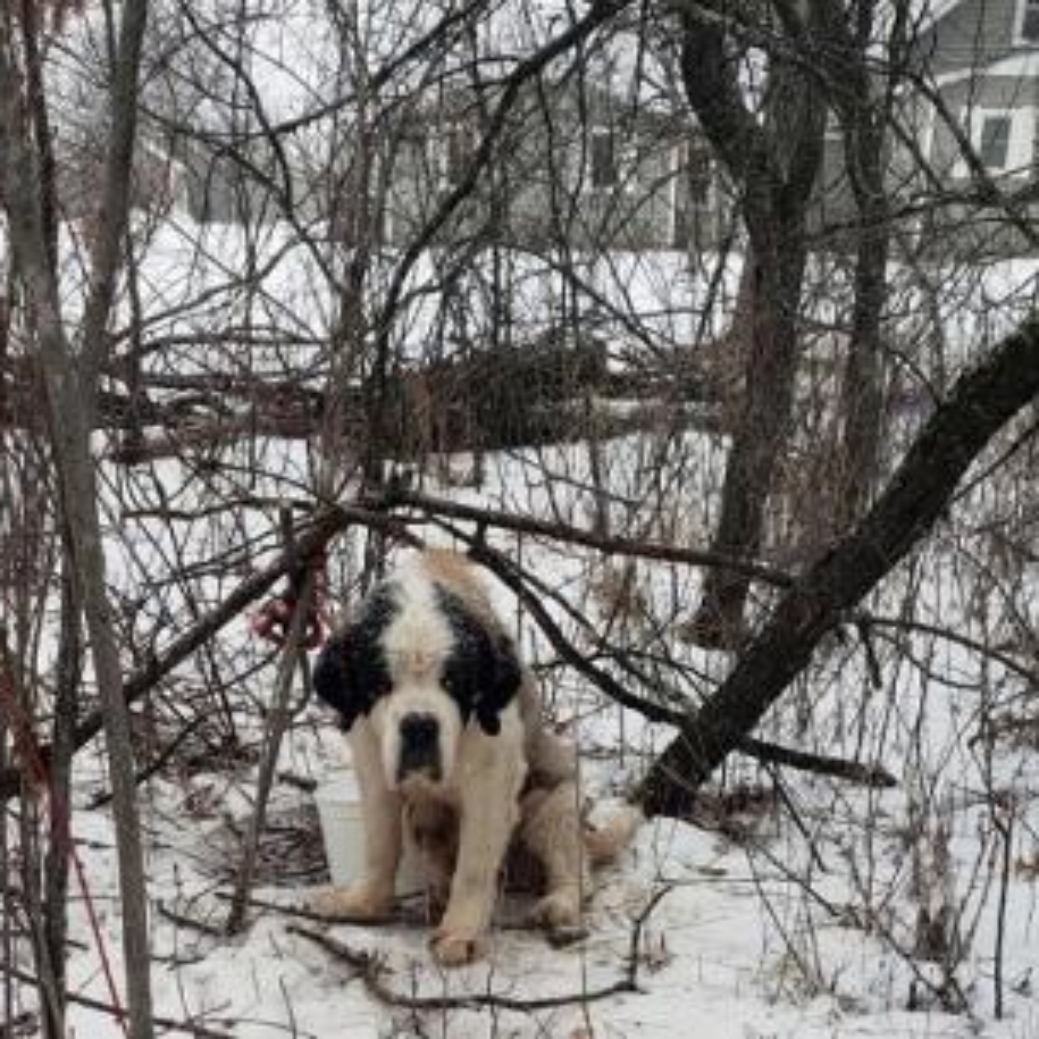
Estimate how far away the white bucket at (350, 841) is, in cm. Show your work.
Edge pixels: (342, 770), (342, 886)
True size ≈ 29.2 cm
Size in the image = 886 − 770 = 116 px
Focal length ≈ 1370 px
Distance = focal length × true size / size in the image = 1370 × 29.2 / 116 = 344.9 cm
